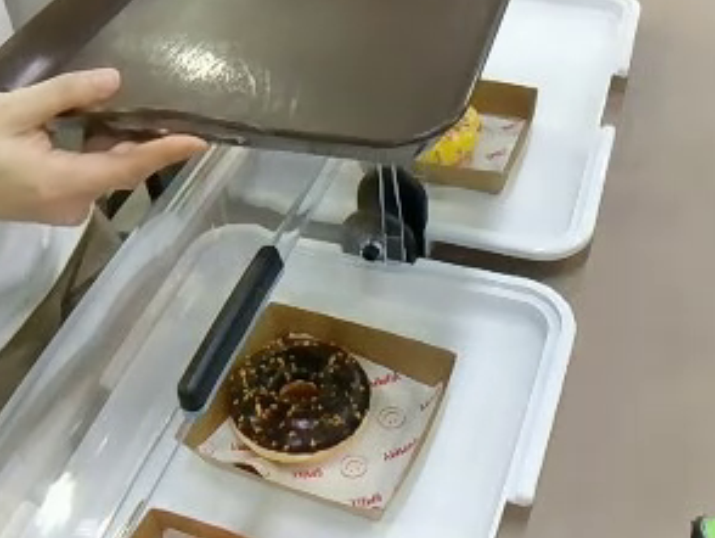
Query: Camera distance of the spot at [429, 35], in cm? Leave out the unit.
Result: 49.3
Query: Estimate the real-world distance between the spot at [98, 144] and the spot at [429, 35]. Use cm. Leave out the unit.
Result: 20.0
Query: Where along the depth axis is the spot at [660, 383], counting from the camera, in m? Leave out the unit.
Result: 0.589
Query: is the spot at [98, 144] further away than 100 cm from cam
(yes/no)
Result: No.
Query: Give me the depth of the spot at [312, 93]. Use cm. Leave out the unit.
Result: 46.7
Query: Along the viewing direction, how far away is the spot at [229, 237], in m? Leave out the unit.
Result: 0.695
